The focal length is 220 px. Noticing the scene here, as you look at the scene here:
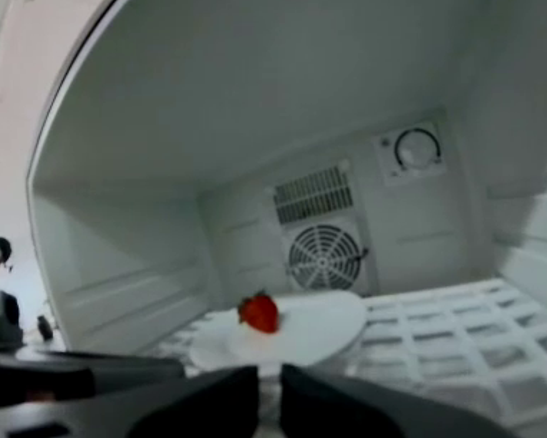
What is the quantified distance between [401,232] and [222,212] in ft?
0.713

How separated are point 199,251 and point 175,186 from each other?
3.75 inches

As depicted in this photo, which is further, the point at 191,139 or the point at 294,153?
the point at 294,153

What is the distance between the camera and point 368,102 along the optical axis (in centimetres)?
17.3

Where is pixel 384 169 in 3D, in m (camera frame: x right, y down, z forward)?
(0.111, -0.052, 0.208)

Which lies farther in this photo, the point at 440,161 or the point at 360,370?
the point at 440,161

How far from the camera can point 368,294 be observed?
212 mm

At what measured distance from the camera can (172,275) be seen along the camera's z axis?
0.245 metres

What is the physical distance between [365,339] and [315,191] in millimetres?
159

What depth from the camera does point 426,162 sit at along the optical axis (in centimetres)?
19.0

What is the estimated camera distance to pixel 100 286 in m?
0.166

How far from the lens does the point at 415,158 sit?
7.64 inches

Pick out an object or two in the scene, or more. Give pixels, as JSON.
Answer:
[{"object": "white plate", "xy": [311, 324]}]

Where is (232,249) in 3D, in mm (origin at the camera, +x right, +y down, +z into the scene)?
(-55, 41, 286)

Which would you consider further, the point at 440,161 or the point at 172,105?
the point at 440,161

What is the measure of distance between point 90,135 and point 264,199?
0.609ft

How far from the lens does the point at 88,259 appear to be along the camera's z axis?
163mm

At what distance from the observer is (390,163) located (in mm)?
205
